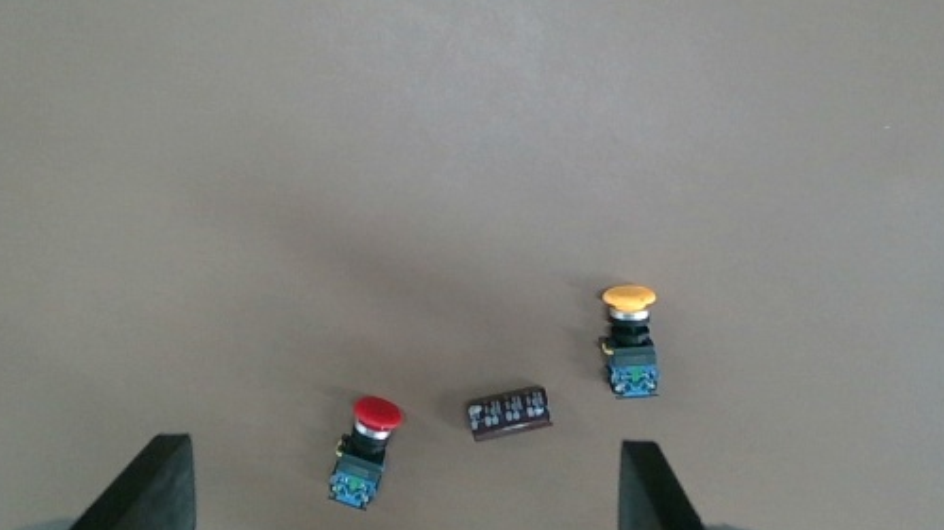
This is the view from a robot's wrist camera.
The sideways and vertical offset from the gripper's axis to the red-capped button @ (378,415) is 49 mm left and 154 mm down.
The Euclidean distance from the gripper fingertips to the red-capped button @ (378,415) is 410 mm.
